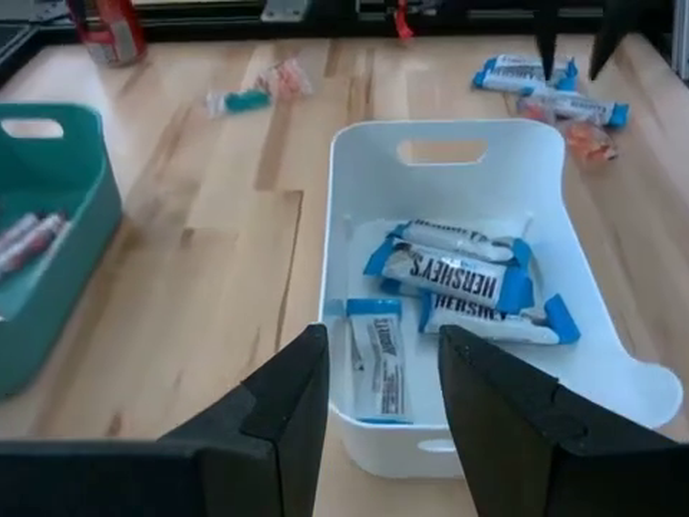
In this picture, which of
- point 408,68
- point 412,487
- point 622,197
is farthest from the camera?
point 408,68

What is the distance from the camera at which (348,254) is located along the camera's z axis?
31.5 cm

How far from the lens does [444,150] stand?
0.406m

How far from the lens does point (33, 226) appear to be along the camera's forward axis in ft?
1.117

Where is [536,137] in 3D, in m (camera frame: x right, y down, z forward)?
(0.118, -0.075, 0.286)

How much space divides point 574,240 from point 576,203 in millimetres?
114

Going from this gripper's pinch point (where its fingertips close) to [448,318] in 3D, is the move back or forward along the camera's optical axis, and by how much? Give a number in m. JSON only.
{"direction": "forward", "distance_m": 0.154}

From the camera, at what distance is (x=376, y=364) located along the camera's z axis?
0.816ft

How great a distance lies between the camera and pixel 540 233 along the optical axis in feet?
0.985

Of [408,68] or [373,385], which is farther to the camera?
[408,68]

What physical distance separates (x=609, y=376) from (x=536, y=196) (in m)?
0.129

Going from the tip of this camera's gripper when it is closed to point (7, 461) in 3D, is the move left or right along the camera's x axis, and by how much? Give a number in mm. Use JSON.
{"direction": "left", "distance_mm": 35}

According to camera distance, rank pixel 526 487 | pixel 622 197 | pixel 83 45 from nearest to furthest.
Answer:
pixel 526 487
pixel 622 197
pixel 83 45

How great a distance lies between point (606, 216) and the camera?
1.121 feet

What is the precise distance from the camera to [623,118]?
1.345ft

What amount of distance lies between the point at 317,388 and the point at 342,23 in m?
0.556

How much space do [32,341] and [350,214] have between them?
0.675 ft

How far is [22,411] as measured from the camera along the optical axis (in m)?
0.257

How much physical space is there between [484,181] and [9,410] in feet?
1.048

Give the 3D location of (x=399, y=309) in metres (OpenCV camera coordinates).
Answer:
(0.033, 0.031, 0.282)

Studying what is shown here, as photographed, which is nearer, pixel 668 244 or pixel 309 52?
pixel 668 244

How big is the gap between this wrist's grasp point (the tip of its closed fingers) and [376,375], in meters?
0.141

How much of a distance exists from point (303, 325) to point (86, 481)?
0.836 feet

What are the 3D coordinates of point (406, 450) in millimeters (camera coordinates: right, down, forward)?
(25, 77, 185)

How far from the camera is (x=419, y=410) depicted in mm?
237

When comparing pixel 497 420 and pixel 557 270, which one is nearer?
pixel 497 420

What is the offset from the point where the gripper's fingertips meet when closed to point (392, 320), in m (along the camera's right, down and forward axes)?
(0.019, 0.017, 0.165)
